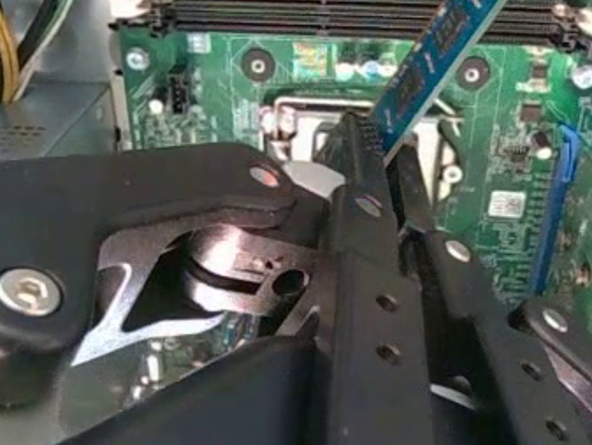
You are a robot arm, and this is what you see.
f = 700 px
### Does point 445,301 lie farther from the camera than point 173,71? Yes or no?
no

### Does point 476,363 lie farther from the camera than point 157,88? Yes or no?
no

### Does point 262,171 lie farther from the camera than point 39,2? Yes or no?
no

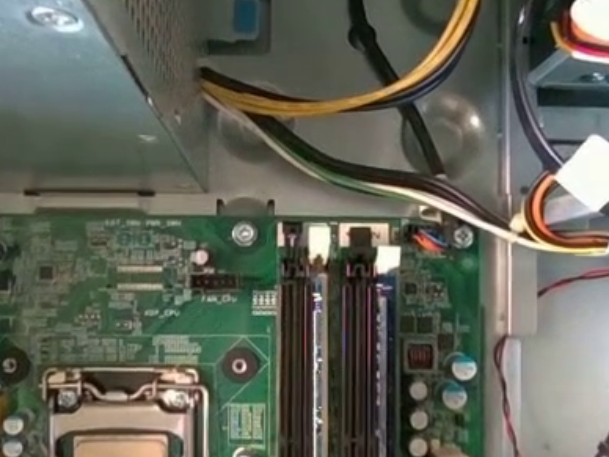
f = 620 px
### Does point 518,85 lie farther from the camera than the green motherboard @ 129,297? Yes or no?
no

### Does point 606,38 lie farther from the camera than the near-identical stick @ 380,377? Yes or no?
no

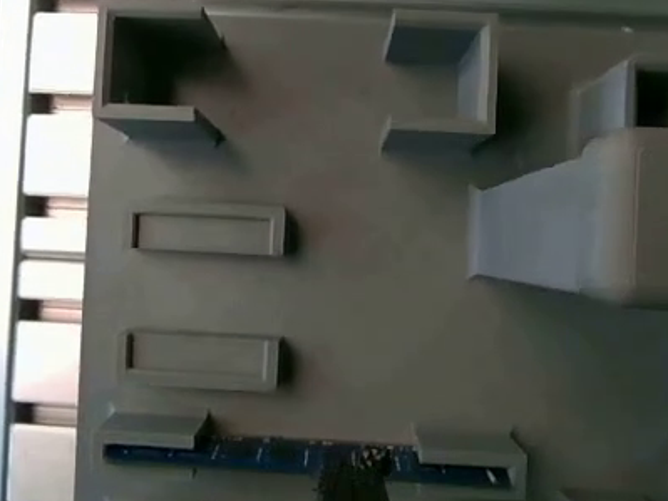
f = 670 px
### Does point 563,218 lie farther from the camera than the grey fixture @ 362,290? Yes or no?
no

